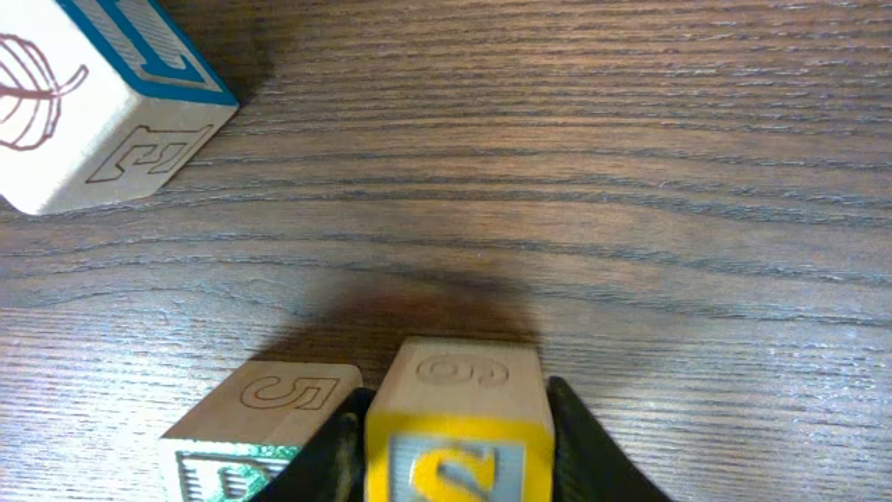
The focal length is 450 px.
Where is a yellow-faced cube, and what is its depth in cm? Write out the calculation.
Pixel: (460, 427)
Edge pixels: (367, 420), (551, 420)
Size in the image = 551 - 367 = 184 px
Actual size ≈ 3.1 cm
Distance = focal length × actual size / size in the image = 450 × 3.1 / 184 = 7.6 cm
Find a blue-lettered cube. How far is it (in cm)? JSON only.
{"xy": [116, 99], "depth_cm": 6.8}
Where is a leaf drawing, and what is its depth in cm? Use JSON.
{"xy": [32, 92], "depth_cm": 6.9}
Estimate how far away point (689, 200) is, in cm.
9.1
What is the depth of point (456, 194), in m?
0.096
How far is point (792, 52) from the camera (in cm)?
8.3
